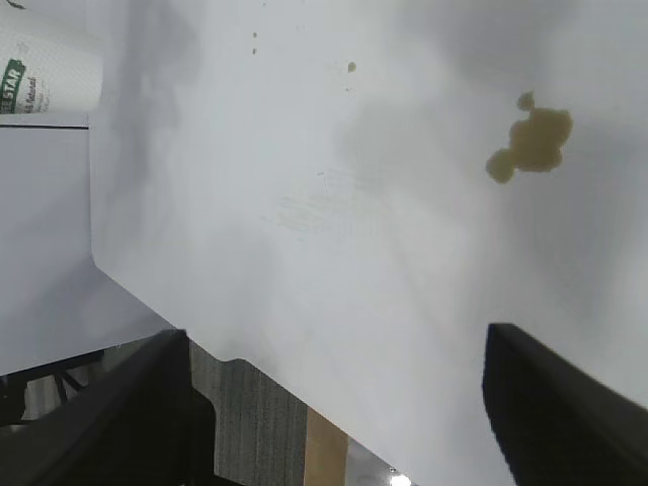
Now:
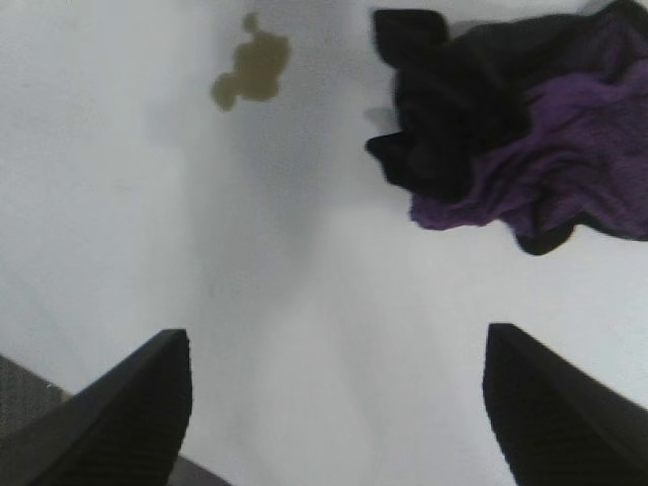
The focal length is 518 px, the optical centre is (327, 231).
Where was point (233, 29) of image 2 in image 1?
[508, 109]
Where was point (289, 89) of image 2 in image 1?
[570, 158]
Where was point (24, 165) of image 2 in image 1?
[318, 241]
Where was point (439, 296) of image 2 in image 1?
out of view
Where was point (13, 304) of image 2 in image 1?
[305, 358]
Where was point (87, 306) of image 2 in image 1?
[368, 364]
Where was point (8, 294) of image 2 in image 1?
[302, 349]
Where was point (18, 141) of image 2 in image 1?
[314, 221]
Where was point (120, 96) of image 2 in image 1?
[401, 179]
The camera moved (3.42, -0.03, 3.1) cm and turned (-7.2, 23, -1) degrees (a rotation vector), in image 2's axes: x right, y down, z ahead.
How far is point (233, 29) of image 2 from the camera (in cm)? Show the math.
In image 1: (508, 109)
Lens distortion: small
Without the rotation = (508, 109) rotated by (7.2, -23, 1) degrees = (298, 47)
Shift in x = 298 - 233 = 65 px
Pixels from centre = 298 - 327 = -29 px
Depth = (focal length * move right - pixels from centre * move ahead) / shift = (518 * 3.42 - (-29) * 3.1) / 65 = (1771.56 - (-89.9)) / 65 = 1861.46 / 65 = 28.6 cm
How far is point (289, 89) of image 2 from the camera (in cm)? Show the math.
In image 1: (570, 158)
Lens distortion: small
Without the rotation = (570, 158) rotated by (7.2, -23, 1) degrees = (351, 102)
Shift in x = 351 - 289 = 62 px
Pixels from centre = 351 - 327 = 24 px
Depth = (focal length * move right - pixels from centre * move ahead) / shift = (518 * 3.42 - 24 * 3.1) / 62 = (1771.56 - 74.4) / 62 = 1697.16 / 62 = 27.4 cm
